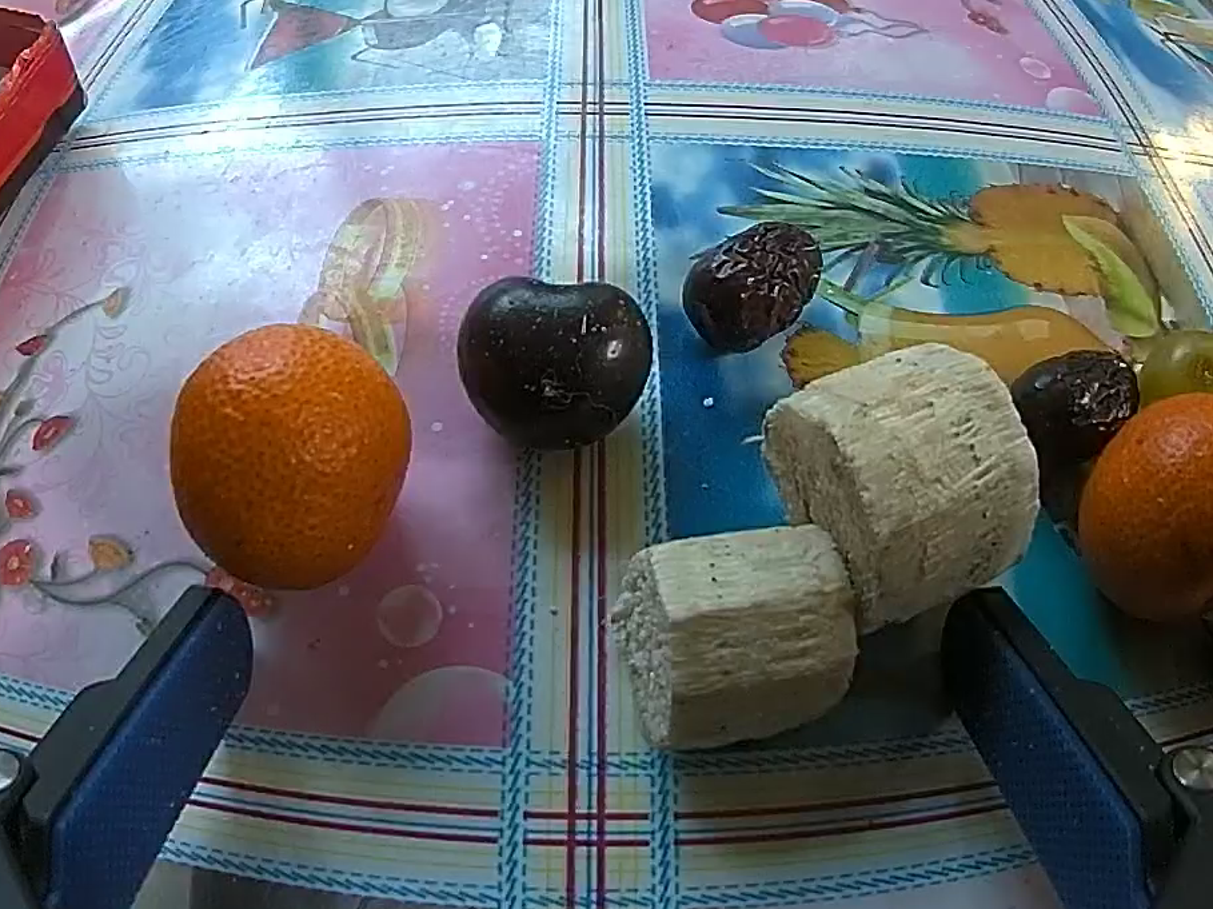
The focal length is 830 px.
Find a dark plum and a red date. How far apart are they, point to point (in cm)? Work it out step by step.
Dark plum: pixel (555, 362), depth ≈ 11.6 cm
Red date: pixel (751, 283), depth ≈ 13.1 cm
Difference across the image ≈ 3.3 cm
Depth difference = 13.1 - 11.6 = 1.5 cm
Total distance = √(difference across the image² + depth difference²) = √(3.3² + 1.5²) = 3.6 cm
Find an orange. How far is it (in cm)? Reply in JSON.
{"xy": [288, 471], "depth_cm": 9.5}
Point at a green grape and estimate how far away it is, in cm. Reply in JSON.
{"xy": [1194, 367], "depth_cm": 11.4}
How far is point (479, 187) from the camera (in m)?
0.166
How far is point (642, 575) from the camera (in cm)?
10.1
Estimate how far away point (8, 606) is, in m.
0.110
